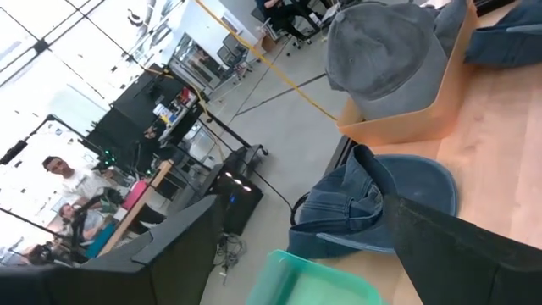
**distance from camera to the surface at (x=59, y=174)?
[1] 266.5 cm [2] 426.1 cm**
1

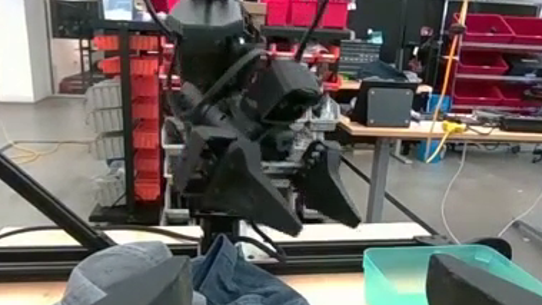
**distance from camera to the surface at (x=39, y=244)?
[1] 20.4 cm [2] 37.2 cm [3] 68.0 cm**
3

